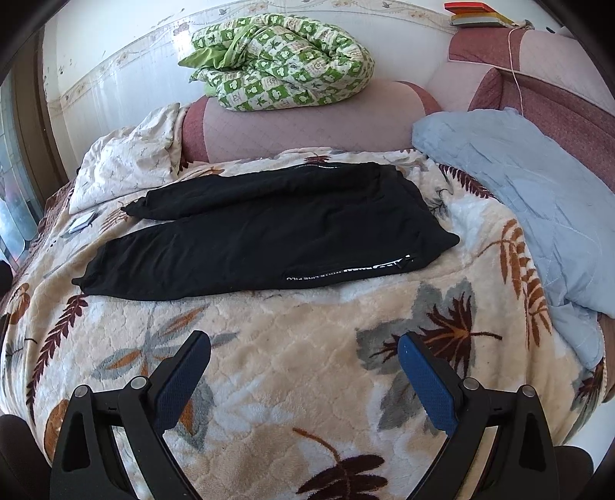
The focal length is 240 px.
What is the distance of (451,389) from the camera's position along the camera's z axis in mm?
62

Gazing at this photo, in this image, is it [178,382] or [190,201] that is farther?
[190,201]

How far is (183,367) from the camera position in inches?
3.16

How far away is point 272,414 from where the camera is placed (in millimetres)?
144

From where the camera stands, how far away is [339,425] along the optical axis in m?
0.137

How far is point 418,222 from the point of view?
283mm

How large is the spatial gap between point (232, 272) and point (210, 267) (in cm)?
3.3

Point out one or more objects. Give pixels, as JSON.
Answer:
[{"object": "light blue pillow", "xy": [518, 192]}]

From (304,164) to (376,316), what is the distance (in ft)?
1.290

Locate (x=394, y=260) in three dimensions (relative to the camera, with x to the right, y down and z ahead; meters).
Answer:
(0.097, -0.005, 0.241)

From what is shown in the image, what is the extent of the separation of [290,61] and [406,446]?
2.068 feet

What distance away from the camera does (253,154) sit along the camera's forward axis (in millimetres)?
575

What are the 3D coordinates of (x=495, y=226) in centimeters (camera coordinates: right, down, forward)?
(22.4, -4.5, 20.7)

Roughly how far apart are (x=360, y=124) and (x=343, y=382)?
1.963 ft

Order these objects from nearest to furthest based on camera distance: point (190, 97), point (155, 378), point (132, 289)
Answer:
point (155, 378), point (132, 289), point (190, 97)

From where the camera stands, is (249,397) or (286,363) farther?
(286,363)

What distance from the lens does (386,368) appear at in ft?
0.542

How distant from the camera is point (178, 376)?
0.075 meters
